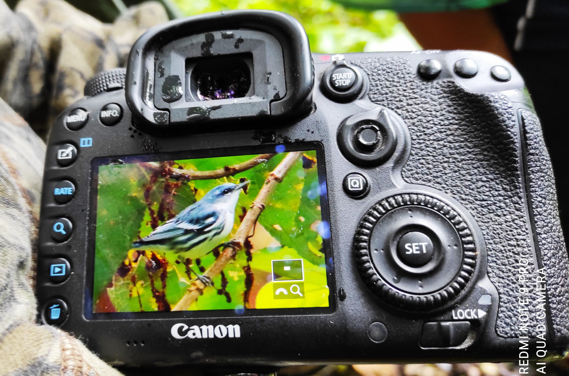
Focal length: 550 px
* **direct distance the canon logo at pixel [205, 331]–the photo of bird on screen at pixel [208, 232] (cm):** 2.7
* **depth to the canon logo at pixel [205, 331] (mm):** 152
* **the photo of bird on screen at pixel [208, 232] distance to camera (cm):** 15.7
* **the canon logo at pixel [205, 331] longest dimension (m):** 0.019
